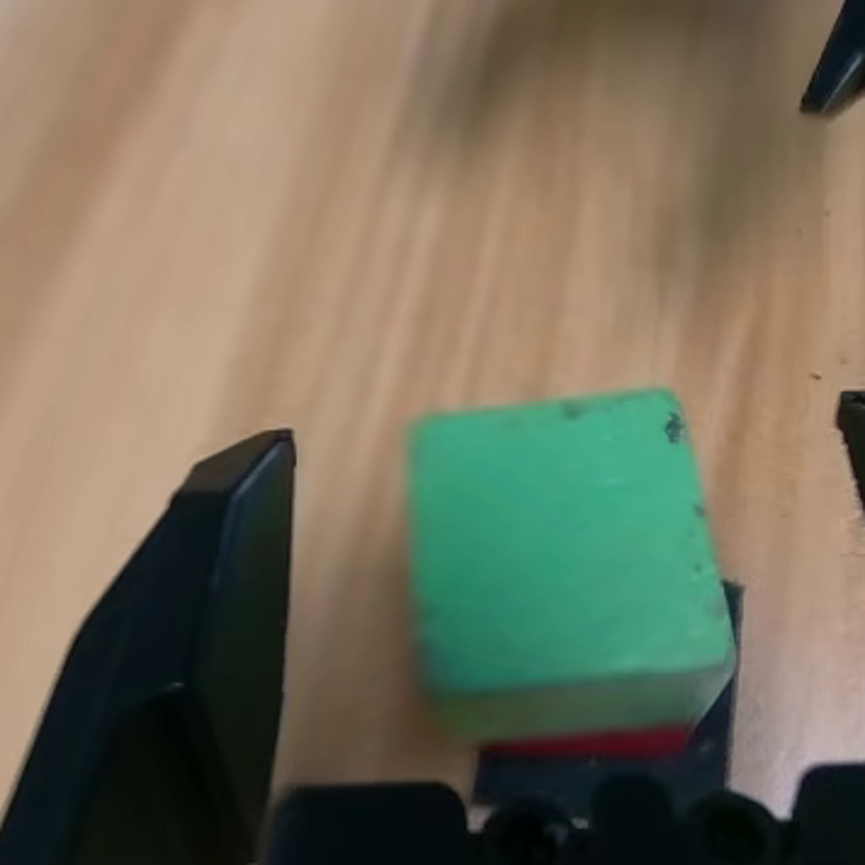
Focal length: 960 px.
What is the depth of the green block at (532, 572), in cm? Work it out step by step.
True size: about 4.1 cm
Edge pixels: (415, 587), (712, 551)
Apparent size = sqrt((712 - 415)^2 + (587 - 551)^2) = 299 px
Depth = focal length * true size / apparent size = 960 * 4.1 / 299 = 13.2 cm
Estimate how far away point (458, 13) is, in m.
0.299
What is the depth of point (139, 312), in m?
0.256
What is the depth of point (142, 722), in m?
0.074
